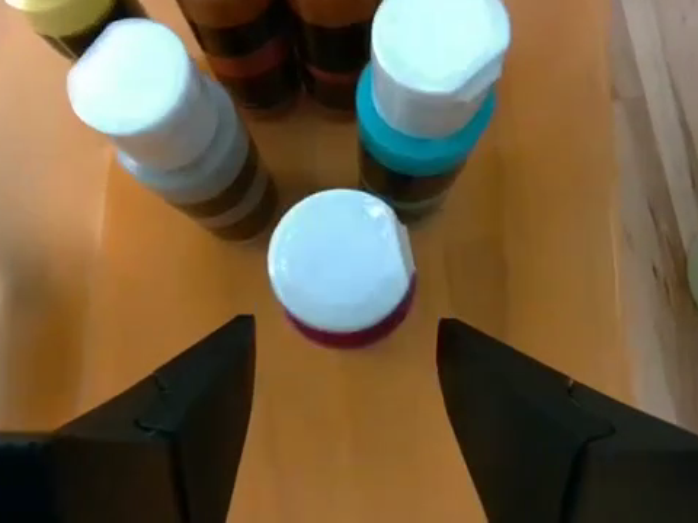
**Question:** Which side edge of the image, left or right, would the small amber bottle at pixel (240, 28) reach first if pushed sideways along the shortest route out?
**Answer:** left

**Question:** To measure how far the white-capped bottle at pixel (147, 100) is from the gripper, holding the tape's zero end at the gripper, which way would the tape run as seen from the camera, right or left?
**Answer:** left

**Question:** Suppose a half-photo thumbnail must include the small amber bottle at pixel (240, 28). Which half, left or right, should it show?
**Answer:** left

**Question:** If the two vertical halves of the frame changed places, would the white-capped bottle at pixel (147, 100) be found to the right of the centre line?
**Answer:** yes

